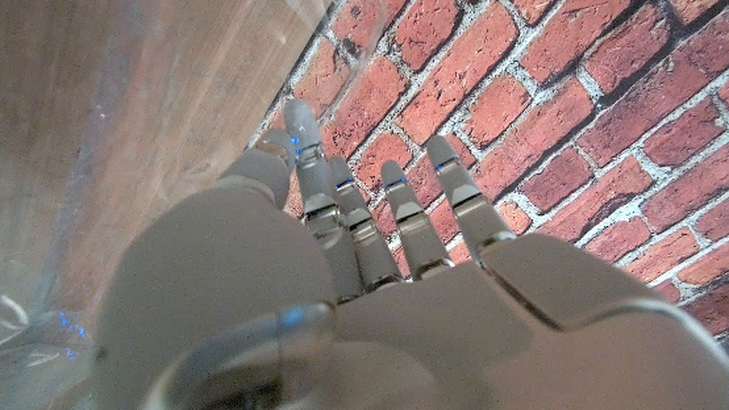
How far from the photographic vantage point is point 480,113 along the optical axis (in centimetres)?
41.3

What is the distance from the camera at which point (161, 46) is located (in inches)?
7.63

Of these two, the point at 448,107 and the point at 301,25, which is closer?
the point at 301,25

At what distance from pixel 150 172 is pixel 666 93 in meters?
0.606

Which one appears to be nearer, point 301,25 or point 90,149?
point 90,149

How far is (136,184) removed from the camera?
273mm

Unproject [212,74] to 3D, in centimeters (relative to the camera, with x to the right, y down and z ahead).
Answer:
(-13.7, -10.8, 26.4)

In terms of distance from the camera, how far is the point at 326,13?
39.3 cm

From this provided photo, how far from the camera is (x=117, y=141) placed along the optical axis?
216 mm

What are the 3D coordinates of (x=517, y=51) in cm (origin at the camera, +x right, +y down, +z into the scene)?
(19.4, -17.8, 38.6)

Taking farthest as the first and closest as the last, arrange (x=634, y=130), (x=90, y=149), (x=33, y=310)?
1. (x=634, y=130)
2. (x=33, y=310)
3. (x=90, y=149)

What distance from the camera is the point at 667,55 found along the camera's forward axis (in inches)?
14.68

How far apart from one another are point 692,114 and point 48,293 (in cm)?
75.1

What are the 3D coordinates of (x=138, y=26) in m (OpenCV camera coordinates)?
(-0.133, -0.096, 0.172)

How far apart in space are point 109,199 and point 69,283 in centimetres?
11.2

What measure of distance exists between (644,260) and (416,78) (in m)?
0.435

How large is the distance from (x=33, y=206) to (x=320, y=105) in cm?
31.9

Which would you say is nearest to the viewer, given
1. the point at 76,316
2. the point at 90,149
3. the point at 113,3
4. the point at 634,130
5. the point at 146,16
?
the point at 113,3

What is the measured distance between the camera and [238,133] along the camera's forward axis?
0.408m

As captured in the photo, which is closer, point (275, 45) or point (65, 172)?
point (65, 172)

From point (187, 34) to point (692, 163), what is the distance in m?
0.603

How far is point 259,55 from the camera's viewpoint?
317 millimetres

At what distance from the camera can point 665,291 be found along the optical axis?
483 millimetres
